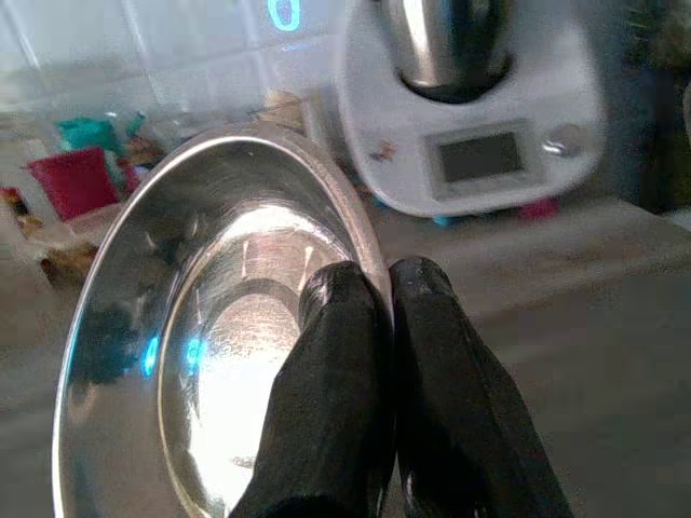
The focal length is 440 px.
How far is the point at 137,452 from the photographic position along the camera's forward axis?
0.168m

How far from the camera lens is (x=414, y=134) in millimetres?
461

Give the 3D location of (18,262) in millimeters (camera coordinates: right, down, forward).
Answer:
(-319, 10, 430)

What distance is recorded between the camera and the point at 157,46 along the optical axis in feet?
2.135

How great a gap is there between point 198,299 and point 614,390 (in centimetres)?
19.2

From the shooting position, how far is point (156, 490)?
6.39 inches

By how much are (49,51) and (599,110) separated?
0.744 m

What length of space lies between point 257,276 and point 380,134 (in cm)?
34.4

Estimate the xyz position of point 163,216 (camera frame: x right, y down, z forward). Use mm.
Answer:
(-68, -14, 167)

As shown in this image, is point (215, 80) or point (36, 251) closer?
point (36, 251)

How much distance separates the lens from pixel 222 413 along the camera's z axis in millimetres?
161

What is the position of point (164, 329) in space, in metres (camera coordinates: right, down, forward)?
(-0.075, 0.032, 0.183)

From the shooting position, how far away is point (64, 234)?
0.507m

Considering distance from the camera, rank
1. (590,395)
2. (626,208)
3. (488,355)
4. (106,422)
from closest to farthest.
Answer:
(488,355)
(106,422)
(590,395)
(626,208)

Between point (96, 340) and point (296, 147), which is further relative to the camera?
point (96, 340)

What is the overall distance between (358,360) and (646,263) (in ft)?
0.995

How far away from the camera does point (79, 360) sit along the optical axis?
169 mm

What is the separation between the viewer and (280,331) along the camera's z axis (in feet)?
0.493

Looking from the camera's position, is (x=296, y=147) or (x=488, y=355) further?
(x=296, y=147)

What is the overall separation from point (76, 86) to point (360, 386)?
0.785 m

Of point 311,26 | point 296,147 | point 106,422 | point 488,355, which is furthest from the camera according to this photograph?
point 311,26

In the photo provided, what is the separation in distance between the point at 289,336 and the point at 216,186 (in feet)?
0.196

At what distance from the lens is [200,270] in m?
0.180
